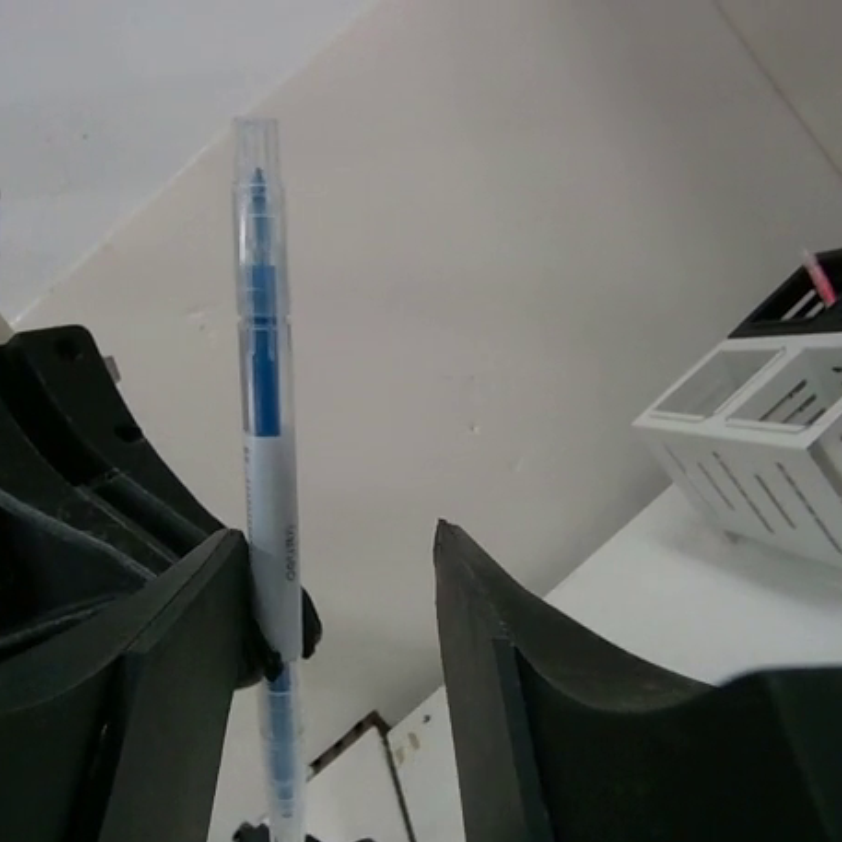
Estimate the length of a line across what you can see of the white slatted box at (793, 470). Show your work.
Physical size ≈ 14.9 cm
Edges: (793, 336), (793, 551)
Apparent size = 551 − 336 = 215 px
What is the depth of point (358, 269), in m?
0.722
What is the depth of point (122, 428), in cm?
20.1
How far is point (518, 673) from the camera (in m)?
0.075
